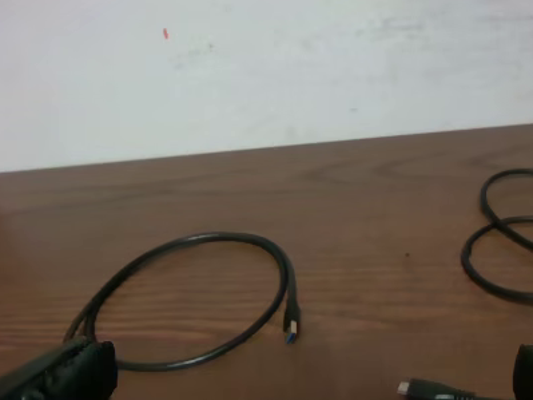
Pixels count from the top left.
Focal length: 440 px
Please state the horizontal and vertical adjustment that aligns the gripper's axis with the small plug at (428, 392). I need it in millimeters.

68 to the right / 149 down

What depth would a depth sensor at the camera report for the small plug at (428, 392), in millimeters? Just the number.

270

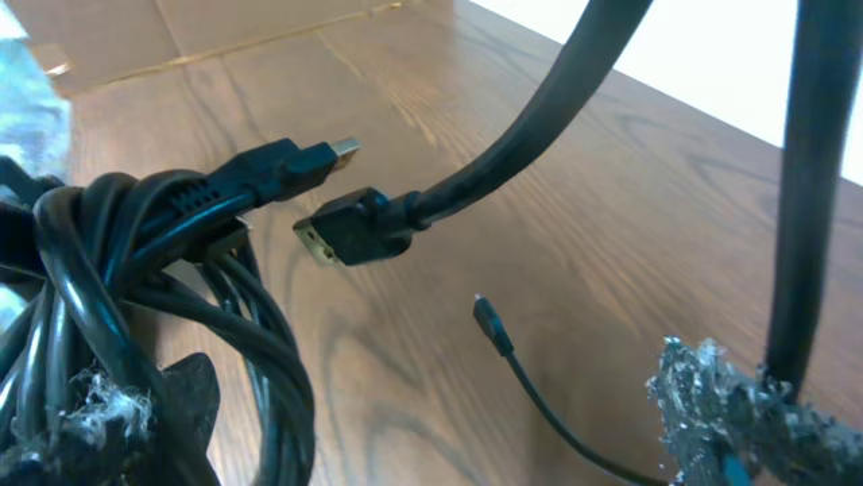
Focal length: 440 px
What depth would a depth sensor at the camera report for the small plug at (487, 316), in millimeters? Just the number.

403

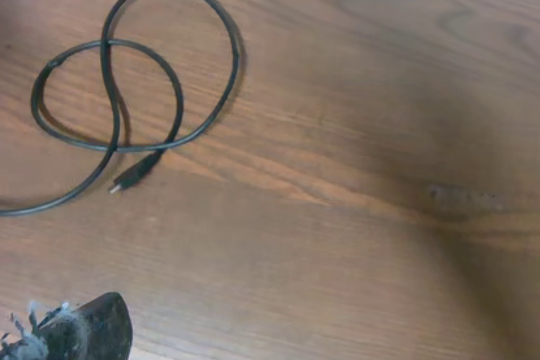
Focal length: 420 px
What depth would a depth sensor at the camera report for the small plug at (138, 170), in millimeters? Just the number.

405

